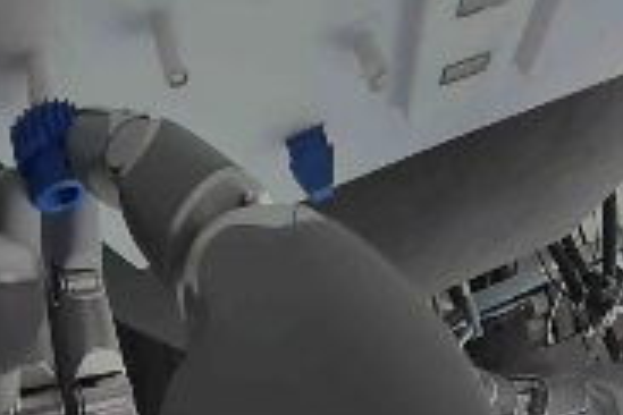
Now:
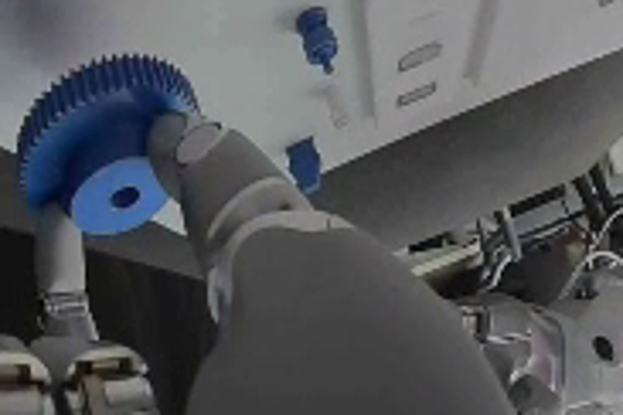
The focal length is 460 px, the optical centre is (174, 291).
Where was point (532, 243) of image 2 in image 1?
[489, 320]
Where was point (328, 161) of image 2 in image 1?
[341, 167]
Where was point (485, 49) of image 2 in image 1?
[551, 11]
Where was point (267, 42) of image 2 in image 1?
out of view
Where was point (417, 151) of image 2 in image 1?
[429, 179]
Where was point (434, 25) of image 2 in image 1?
out of view
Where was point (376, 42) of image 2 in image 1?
out of view
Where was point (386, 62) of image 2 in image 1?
out of view
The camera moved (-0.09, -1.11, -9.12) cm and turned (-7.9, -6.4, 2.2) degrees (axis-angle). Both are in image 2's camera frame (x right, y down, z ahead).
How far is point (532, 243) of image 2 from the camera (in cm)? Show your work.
Match in image 1: (489, 320)
Lens distortion: too large to triangulate
Estimated depth ~ 130.3 cm
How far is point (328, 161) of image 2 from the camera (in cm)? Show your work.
Match in image 1: (341, 167)
Lens distortion: too large to triangulate
Estimated depth ~ 30.2 cm
